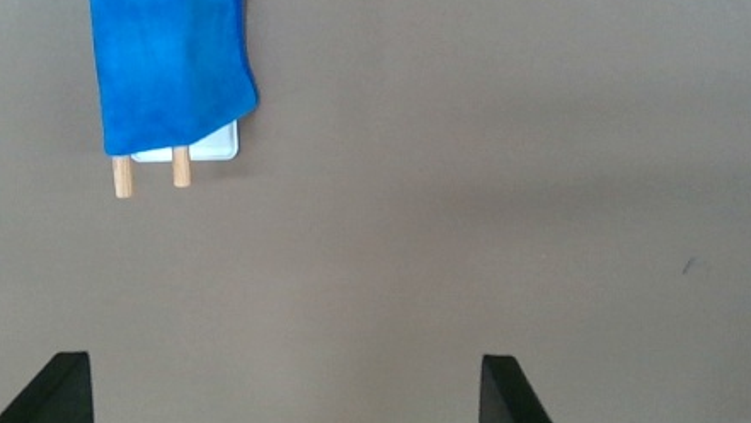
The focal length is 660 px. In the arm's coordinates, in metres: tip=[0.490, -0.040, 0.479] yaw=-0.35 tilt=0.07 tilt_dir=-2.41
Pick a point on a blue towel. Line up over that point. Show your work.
Blue towel: pixel (176, 79)
Where the gripper would land: (333, 133)
Error right in the picture ≈ -0.122 m
Error up in the picture ≈ 0.062 m
Picture right, in the arm's axes = (cos(yaw), sin(yaw)) = (cos(-0.35), sin(-0.35)) = (0.939, -0.343)
Picture up, in the arm's axes = (-sin(yaw), cos(yaw)) = (0.343, 0.939)
Move = error right * picture right + error up * picture up = -0.122 * (0.939, -0.343) + 0.062 * (0.343, 0.939) = (-0.093, 0.100) m
Target = tip + move = (0.490, -0.040) + (-0.093, 0.100) = (0.397, 0.060) m
Length of the move = sqrt((-0.093)^2 + 0.100^2) = 0.137 m
Lined up before the move (within 0.02 m)? 0.137 >= 0.02, so no
